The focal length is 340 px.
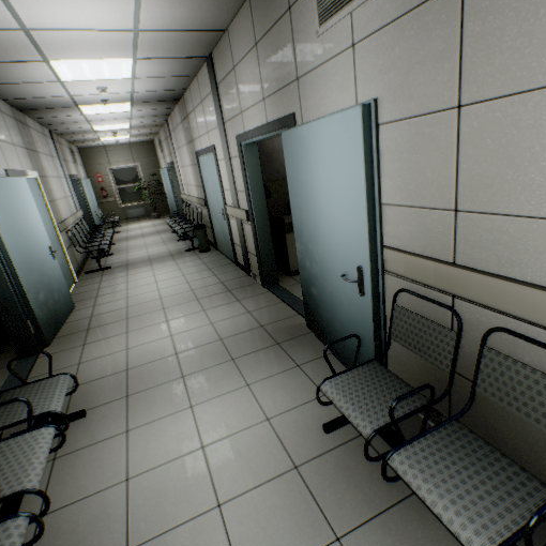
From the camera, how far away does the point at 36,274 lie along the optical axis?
4599 mm

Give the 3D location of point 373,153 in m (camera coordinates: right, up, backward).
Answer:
(0.59, 0.69, -1.99)

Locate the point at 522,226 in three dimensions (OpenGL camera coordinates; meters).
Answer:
(1.09, 0.20, -1.43)

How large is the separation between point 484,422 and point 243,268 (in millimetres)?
4796

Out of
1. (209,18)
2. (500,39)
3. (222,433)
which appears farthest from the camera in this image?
(209,18)

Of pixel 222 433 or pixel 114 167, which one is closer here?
pixel 222 433

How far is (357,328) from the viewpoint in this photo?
257cm

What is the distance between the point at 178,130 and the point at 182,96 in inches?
65.2

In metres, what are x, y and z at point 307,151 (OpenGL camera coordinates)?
(0.28, 0.95, -2.73)

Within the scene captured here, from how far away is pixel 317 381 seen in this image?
2.91m

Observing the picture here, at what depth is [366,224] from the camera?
2110 millimetres

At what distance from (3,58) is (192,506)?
16.6ft

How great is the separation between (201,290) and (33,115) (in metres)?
5.35

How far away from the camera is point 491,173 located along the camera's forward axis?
1.51 meters

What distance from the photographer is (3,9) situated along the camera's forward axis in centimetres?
308

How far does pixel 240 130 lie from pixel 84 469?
3992 millimetres

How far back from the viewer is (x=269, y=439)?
2384 mm

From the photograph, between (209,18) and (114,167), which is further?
(114,167)

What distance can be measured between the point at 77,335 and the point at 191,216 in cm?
595

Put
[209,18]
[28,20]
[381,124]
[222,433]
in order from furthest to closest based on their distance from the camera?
[209,18] → [28,20] → [222,433] → [381,124]

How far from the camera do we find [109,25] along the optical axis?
143 inches

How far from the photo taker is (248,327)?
4.12m

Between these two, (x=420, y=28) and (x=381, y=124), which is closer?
(x=420, y=28)
